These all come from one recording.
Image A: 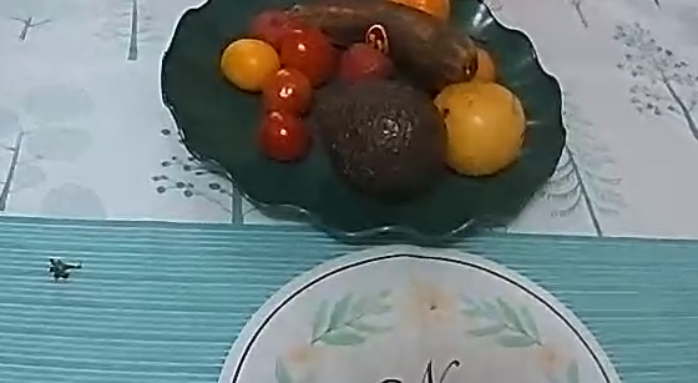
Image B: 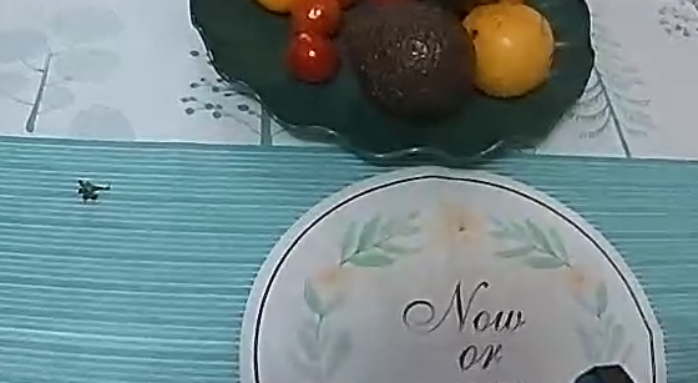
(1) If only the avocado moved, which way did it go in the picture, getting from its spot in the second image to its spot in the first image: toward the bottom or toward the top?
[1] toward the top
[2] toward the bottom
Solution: 2
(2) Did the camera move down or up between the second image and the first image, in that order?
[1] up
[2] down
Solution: 1
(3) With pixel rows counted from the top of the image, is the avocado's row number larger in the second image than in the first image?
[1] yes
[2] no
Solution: 2
